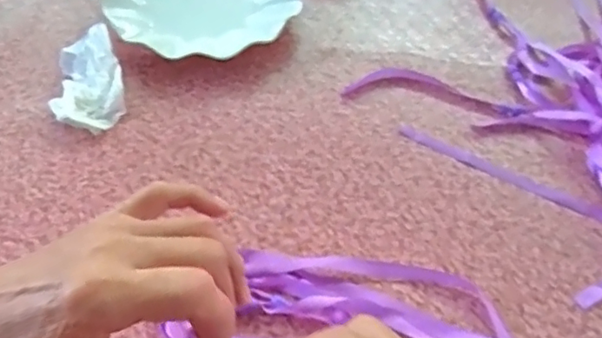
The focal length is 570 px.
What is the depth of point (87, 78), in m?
0.471
